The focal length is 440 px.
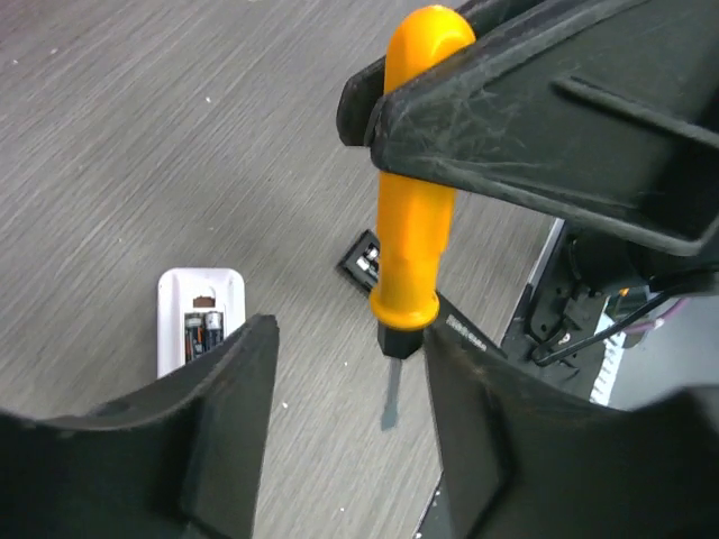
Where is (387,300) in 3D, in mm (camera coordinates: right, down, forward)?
(7, 7, 113)

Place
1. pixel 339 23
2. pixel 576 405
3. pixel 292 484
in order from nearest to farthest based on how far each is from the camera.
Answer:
pixel 576 405, pixel 292 484, pixel 339 23

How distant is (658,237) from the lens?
0.333 ft

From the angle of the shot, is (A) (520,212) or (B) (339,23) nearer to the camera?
(B) (339,23)

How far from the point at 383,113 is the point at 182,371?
68 mm

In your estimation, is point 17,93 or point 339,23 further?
point 339,23

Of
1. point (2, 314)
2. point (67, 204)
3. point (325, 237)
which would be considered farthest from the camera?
point (325, 237)

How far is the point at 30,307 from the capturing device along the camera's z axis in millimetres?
235

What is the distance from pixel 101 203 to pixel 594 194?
0.26 meters

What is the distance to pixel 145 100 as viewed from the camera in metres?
0.28

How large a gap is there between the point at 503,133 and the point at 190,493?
0.09 metres

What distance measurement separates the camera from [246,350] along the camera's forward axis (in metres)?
0.11

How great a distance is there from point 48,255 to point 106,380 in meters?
0.08

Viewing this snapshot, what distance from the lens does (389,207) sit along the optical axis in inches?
3.83

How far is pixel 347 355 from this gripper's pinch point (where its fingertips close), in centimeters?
16.2

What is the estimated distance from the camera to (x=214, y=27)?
0.31 metres

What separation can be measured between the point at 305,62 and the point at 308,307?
0.19 m

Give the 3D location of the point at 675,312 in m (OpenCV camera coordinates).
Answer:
(0.337, 0.044, 0.466)

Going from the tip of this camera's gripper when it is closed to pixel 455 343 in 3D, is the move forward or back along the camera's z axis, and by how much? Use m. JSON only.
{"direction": "back", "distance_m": 0.036}

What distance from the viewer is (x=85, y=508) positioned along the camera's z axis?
51mm

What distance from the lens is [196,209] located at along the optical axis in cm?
28.2

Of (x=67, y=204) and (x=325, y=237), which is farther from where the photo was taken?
(x=325, y=237)

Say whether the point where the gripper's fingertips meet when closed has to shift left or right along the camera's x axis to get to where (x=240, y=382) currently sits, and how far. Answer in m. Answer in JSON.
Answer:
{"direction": "left", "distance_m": 0.025}

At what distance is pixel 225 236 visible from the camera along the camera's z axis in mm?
286

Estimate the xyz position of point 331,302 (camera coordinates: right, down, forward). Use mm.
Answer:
(-20, 21, 309)

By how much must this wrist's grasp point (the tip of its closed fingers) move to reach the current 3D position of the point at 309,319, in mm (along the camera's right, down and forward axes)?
(-31, 14, 150)
